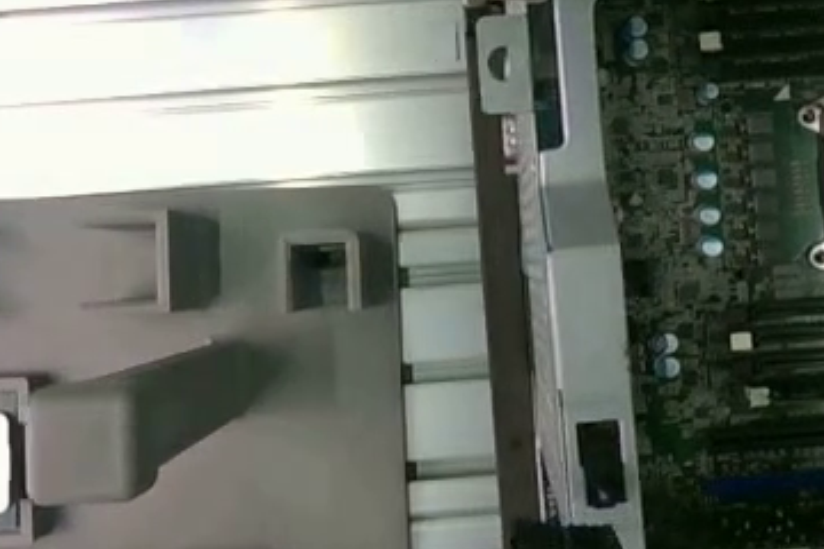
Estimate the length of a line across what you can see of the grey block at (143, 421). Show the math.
Physical size ≈ 2.8 cm
Edges: (130, 370), (157, 469)
Size in the image = sqrt((157 - 130)^2 + (469 - 370)^2) = 103 px
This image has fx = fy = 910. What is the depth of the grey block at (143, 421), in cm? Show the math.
Distance = focal length * physical size / size in the image = 910 * 2.8 / 103 = 24.7 cm
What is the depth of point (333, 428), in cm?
36.6
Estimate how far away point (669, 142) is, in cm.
36.1
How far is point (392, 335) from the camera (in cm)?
36.9
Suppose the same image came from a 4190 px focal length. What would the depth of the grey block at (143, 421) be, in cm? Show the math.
Distance = focal length * physical size / size in the image = 4190 * 2.8 / 103 = 113.9 cm
